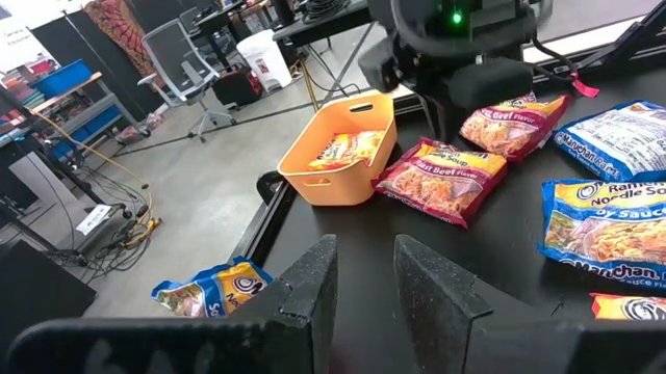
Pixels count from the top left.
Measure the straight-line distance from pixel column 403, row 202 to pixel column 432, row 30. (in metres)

about 0.232 metres

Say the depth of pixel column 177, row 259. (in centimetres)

about 210.2 centimetres

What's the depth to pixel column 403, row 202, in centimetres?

about 45.6 centimetres

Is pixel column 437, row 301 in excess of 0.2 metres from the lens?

no

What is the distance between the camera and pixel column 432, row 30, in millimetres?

about 278 millimetres

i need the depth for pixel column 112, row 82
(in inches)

about 169.9 inches

